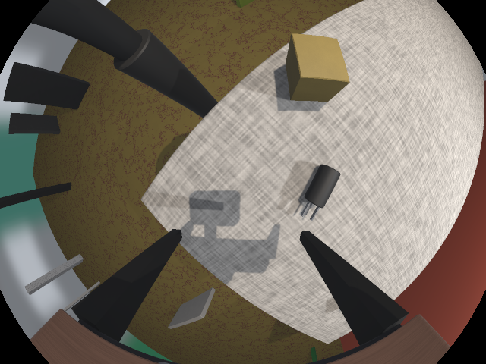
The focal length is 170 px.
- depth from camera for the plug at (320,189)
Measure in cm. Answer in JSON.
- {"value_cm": 15.7}
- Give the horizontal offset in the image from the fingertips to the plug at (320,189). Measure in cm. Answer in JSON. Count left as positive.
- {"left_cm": -8.2}
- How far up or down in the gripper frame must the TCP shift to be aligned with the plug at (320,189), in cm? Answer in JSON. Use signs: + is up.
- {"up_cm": 3.2}
